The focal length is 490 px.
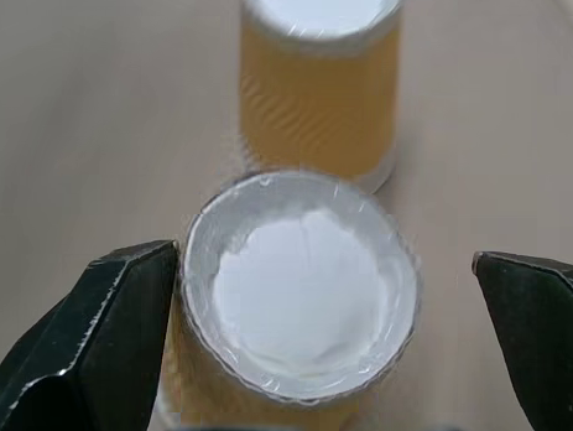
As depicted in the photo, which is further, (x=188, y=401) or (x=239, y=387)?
(x=188, y=401)

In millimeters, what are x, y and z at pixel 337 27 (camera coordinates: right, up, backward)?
(16, 59, -156)

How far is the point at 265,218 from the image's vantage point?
10.6cm

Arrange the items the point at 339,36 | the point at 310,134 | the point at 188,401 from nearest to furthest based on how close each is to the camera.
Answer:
the point at 188,401 → the point at 339,36 → the point at 310,134

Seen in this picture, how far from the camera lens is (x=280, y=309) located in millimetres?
97

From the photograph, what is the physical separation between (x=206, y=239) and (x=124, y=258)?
22mm

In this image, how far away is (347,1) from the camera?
0.538 feet

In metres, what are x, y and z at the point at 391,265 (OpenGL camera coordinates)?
(0.023, -0.011, -0.105)

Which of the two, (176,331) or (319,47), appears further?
(319,47)

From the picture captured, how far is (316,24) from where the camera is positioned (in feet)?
0.51

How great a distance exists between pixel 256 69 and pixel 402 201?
87 millimetres

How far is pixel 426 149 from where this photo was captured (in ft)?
0.75

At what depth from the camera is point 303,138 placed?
0.599 feet

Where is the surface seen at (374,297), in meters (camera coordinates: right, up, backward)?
(0.018, -0.017, -0.101)

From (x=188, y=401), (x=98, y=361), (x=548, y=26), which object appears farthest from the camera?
(x=548, y=26)

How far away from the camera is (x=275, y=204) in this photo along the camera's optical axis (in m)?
0.11

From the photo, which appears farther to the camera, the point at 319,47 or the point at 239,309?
the point at 319,47

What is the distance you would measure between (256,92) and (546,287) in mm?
124

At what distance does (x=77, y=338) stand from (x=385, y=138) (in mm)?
165

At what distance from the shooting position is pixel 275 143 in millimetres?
188

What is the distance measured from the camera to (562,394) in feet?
0.24

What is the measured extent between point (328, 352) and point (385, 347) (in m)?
0.01
